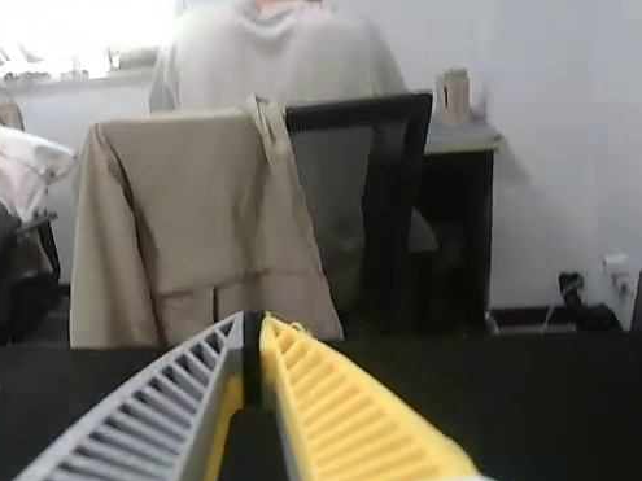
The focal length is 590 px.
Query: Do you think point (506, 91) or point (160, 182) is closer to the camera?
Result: point (160, 182)
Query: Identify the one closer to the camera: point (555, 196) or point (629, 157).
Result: point (629, 157)
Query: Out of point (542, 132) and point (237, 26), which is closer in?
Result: point (237, 26)
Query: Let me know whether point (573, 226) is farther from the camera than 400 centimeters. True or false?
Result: False.
